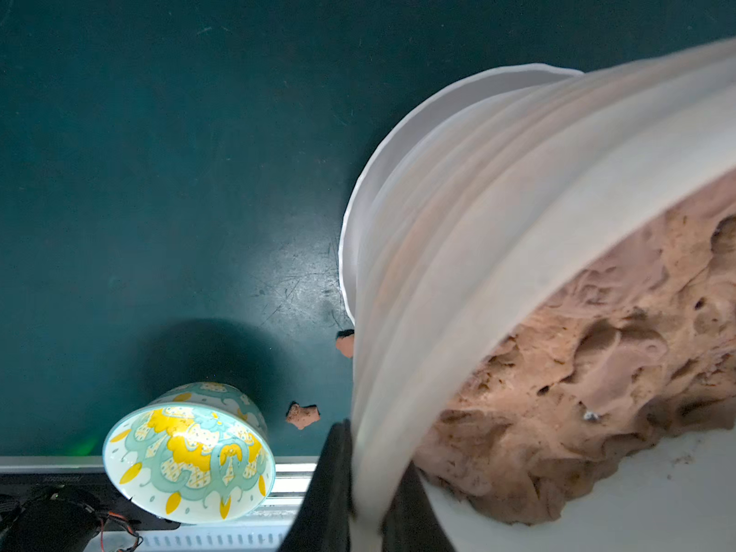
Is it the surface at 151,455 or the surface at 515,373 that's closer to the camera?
surface at 515,373
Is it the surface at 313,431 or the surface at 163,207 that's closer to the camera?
surface at 163,207
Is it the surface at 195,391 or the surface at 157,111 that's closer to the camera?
surface at 157,111
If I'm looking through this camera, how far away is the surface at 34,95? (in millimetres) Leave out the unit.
182
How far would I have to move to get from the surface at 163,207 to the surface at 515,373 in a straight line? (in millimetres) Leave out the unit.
233
